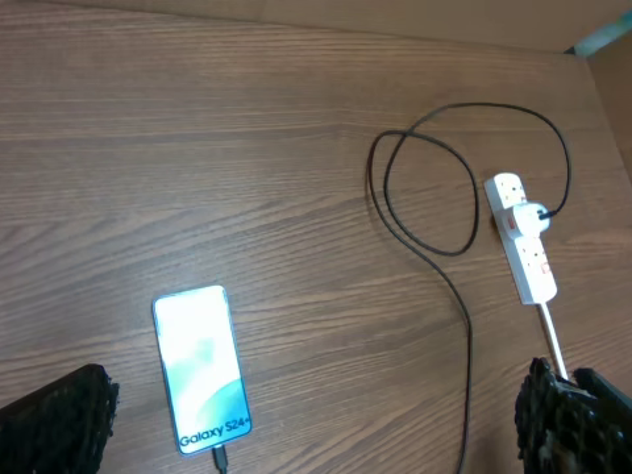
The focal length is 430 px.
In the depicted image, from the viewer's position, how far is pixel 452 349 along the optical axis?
58.4 cm

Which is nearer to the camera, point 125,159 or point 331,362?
point 125,159

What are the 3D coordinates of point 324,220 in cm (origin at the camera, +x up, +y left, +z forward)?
(2.1, -1.1, 55.2)

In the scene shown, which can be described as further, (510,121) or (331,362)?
(510,121)

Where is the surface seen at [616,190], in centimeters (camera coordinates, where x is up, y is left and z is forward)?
(9.4, -60.2, 84.0)

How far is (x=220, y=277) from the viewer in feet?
1.58

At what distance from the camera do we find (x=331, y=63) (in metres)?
0.62

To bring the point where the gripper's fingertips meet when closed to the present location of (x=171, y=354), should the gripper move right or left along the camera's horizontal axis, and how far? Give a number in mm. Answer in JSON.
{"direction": "left", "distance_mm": 147}

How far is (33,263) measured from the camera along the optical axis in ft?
1.35

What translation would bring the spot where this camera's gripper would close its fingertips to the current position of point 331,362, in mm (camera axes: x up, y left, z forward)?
(-116, -18, 414)

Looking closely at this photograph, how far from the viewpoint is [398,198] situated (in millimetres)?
609

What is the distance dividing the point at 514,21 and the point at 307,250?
1.838 ft

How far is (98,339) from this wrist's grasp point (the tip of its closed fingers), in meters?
0.39

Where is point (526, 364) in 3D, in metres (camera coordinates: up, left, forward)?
(-0.190, -0.314, 0.631)

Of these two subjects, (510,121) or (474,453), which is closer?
(474,453)

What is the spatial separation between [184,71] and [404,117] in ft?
1.06

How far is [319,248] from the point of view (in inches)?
21.23

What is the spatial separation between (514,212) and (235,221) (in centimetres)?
40.9

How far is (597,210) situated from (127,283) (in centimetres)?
81.6

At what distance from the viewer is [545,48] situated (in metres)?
0.84

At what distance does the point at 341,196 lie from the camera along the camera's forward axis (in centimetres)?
57.1

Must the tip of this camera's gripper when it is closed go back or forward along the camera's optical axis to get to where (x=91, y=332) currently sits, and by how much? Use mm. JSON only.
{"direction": "forward", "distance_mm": 322}

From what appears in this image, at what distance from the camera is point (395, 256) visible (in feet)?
1.91

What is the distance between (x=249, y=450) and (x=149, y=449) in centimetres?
10.0

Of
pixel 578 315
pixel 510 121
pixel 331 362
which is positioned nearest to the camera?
pixel 331 362

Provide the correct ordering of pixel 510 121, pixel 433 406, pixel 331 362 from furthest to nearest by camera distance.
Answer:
1. pixel 510 121
2. pixel 433 406
3. pixel 331 362

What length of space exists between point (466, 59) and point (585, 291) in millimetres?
453
